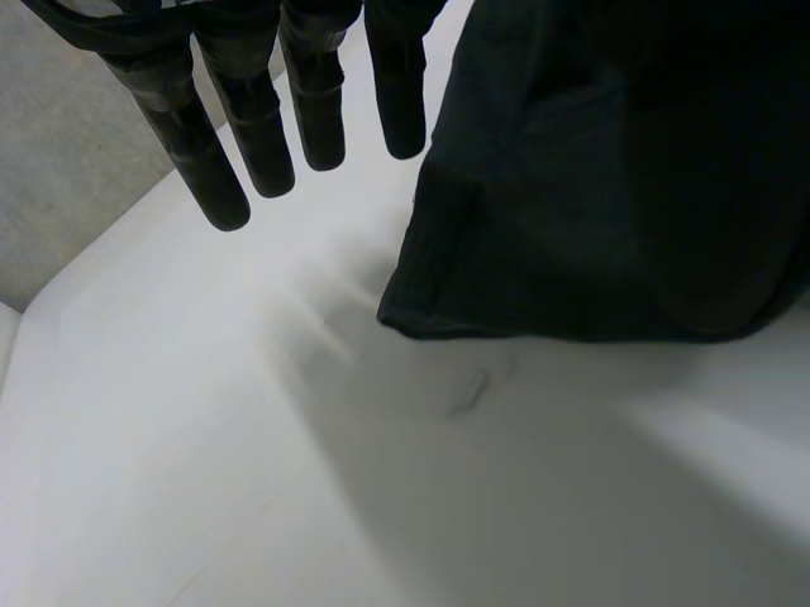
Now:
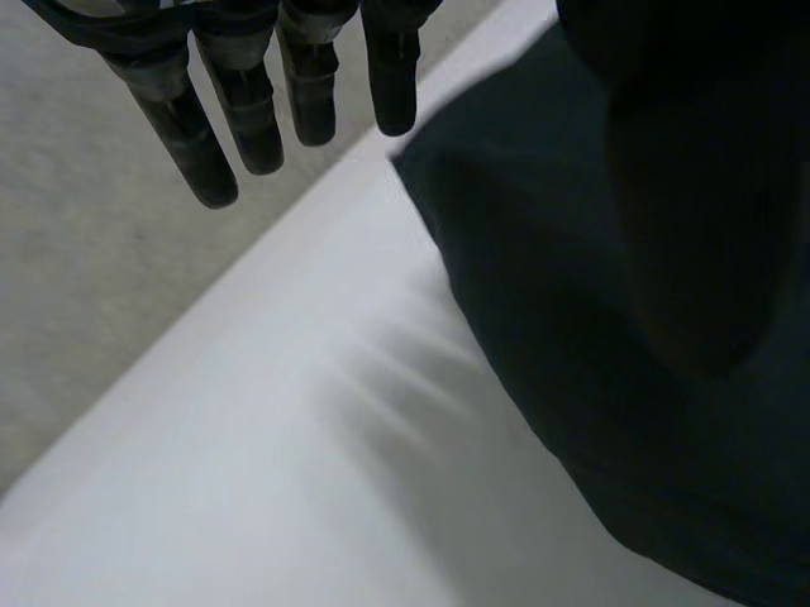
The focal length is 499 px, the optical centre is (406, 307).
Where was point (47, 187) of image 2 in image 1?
out of view
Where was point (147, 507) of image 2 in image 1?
[212, 243]
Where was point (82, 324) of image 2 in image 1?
[120, 121]
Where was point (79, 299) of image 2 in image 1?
[117, 92]
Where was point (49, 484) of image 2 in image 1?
[94, 266]
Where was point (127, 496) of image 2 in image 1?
[187, 244]
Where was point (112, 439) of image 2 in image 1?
[158, 220]
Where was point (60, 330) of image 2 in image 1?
[97, 123]
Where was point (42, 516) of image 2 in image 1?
[92, 285]
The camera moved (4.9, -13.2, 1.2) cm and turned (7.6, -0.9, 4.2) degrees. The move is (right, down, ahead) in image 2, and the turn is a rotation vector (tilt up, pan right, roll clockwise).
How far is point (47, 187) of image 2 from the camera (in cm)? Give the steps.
In image 1: out of view, so can't triangulate
Estimated depth ≈ 52.5 cm
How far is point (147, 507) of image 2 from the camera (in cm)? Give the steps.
In image 1: (212, 243)
Lens distortion: small
With the camera's turn undone = (212, 243) rotated by (-7.6, 0.9, -4.2) degrees = (220, 324)
Parallax in y = 324 - 507 = -183 px
Pixels from centre = 324 - 307 = 17 px
Depth = (focal length × move down - pixels from centre × move ahead) / parallax = (499 × (-13.2) - 17 × 1.2) / (-183) = (-6586.8 - 20.4) / (-183) = -6607.2 / (-183) = 36.1 cm
